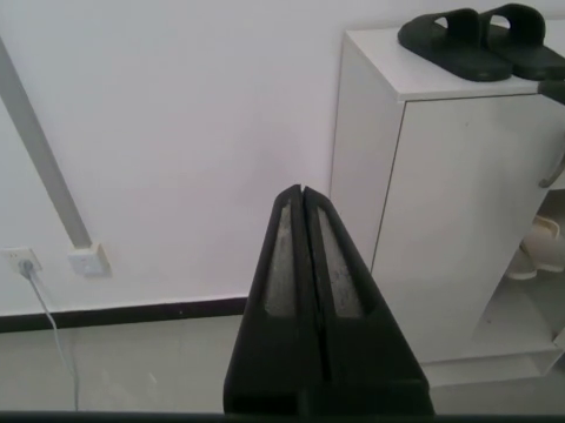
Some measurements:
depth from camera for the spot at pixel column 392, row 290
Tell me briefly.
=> 53.3 cm, roughly.
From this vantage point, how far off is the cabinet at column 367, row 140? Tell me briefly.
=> Looks like 45.6 cm.
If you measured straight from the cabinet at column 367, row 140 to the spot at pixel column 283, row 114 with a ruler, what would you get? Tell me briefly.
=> Approximately 18.2 cm.
